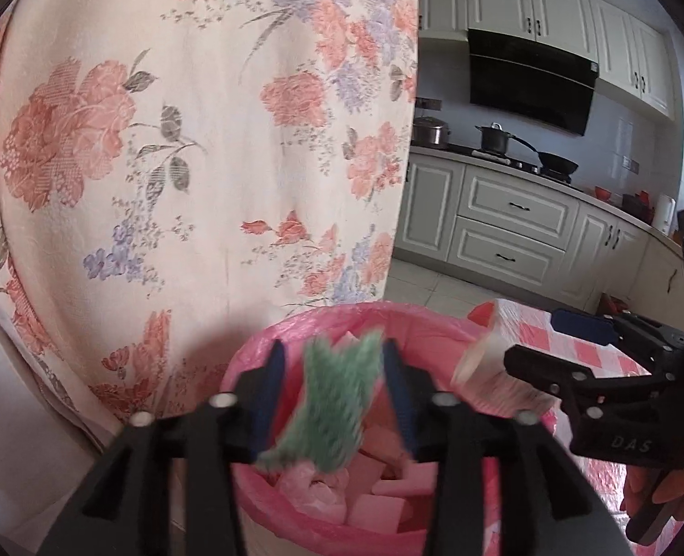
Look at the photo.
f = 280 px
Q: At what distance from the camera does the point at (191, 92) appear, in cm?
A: Looks like 17.0 cm.
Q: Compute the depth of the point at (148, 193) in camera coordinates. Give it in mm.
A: I'd say 168 mm.
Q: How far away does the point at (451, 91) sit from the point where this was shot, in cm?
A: Somewhere near 166.6 cm.
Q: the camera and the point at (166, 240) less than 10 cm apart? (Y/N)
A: N.
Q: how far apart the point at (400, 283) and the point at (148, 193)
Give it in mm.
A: Looks like 1614 mm.
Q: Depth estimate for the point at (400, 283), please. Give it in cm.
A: About 170.1 cm.
